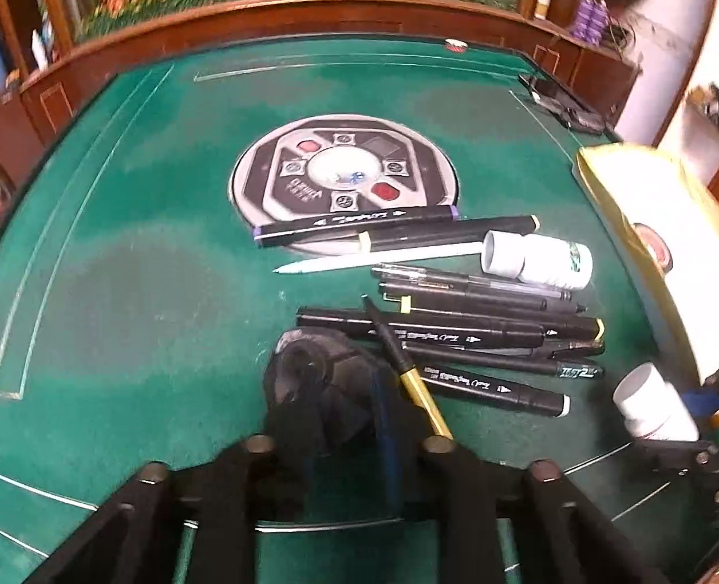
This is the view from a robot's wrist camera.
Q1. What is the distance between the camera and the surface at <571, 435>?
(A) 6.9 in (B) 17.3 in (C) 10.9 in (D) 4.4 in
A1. A

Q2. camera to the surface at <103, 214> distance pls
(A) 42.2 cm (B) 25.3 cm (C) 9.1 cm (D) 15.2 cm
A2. B

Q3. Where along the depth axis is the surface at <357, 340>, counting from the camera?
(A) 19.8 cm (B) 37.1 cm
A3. A

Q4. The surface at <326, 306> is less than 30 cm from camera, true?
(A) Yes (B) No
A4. A

